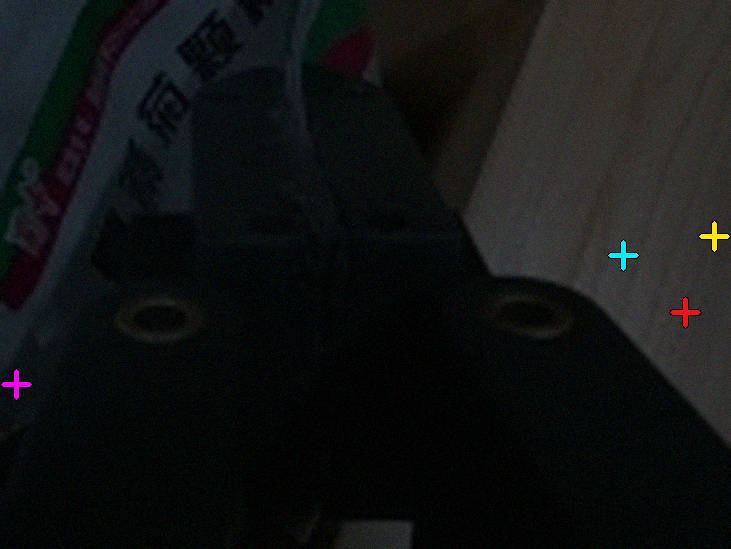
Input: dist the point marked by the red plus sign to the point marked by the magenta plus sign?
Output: 5.2 inches
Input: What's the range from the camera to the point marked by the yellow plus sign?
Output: 7.7 inches
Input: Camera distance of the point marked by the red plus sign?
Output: 7.4 inches
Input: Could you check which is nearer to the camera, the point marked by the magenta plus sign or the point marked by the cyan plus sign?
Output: the point marked by the magenta plus sign
